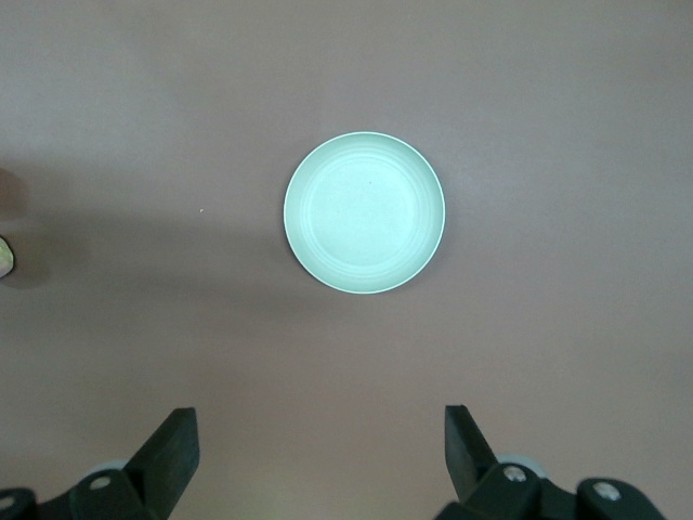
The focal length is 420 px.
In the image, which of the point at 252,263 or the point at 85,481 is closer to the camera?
the point at 85,481

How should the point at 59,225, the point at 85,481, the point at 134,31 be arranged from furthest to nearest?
1. the point at 59,225
2. the point at 134,31
3. the point at 85,481

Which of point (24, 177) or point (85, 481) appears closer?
point (85, 481)

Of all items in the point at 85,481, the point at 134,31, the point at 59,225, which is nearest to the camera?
the point at 85,481

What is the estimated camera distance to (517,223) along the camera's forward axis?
60.4 centimetres

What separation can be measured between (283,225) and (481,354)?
13.97 inches

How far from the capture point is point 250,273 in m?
0.626

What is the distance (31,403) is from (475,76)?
2.764ft

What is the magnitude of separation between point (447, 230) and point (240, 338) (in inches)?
13.80

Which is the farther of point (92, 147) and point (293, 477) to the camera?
point (293, 477)

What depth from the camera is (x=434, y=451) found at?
660 mm

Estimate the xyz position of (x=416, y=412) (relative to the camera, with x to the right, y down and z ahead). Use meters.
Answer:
(0.105, 0.234, 0.650)

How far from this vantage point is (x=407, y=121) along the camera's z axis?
0.588m

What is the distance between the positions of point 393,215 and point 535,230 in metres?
0.207

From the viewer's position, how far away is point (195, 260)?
2.052 feet

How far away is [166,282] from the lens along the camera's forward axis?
631 mm

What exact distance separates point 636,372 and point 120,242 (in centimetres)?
80.4

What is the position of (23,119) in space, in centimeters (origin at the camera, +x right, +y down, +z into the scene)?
(-47.3, -20.6, 60.2)

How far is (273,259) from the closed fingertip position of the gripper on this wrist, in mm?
473

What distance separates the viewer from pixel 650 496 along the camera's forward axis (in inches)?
25.99

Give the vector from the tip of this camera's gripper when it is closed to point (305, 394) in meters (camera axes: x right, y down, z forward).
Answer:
(-0.056, 0.147, 0.487)

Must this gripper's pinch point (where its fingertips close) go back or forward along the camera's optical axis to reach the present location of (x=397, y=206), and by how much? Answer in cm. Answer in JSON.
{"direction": "forward", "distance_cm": 43.8}

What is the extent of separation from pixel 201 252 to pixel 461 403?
0.458m

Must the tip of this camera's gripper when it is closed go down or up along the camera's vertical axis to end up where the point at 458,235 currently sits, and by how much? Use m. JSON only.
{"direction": "up", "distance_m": 0.098}

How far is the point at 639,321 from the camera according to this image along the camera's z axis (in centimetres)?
61.9

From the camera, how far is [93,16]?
22.80 inches

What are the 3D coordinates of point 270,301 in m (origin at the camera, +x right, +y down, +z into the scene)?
(-0.119, 0.060, 0.631)
